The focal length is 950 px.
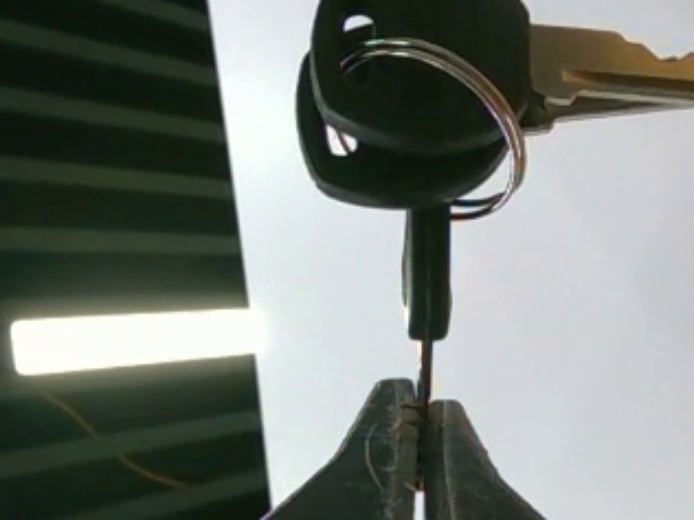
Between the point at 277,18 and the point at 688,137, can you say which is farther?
the point at 277,18

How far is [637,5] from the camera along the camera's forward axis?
27.28 inches

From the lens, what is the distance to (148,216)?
2483 mm

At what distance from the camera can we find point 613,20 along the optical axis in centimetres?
70.5

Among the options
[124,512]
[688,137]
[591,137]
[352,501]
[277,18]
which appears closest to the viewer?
[352,501]

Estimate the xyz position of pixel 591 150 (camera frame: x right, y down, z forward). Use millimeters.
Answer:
(189, -84, 718)

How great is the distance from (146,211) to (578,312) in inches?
74.40

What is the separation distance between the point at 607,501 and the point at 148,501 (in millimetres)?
1816

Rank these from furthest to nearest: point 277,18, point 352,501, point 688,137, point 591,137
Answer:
point 277,18 → point 591,137 → point 688,137 → point 352,501

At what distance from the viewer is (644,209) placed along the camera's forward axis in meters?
0.690

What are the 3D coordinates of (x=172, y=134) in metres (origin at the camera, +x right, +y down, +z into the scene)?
(-0.456, -0.330, 2.578)

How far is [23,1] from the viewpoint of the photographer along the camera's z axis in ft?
7.610

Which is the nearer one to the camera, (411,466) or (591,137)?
(411,466)

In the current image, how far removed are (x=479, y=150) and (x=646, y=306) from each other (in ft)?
2.018

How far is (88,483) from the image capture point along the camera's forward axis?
2228mm

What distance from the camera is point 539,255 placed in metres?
0.745

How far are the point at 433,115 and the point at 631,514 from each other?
0.651 meters

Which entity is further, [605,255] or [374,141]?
[605,255]

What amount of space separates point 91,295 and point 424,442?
7.536 feet

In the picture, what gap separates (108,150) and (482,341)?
71.47 inches

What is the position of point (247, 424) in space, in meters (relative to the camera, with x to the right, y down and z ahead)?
(-0.268, 0.453, 2.621)

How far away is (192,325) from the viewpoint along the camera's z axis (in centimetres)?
253.4

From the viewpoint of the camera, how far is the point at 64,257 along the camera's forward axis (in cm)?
228.4
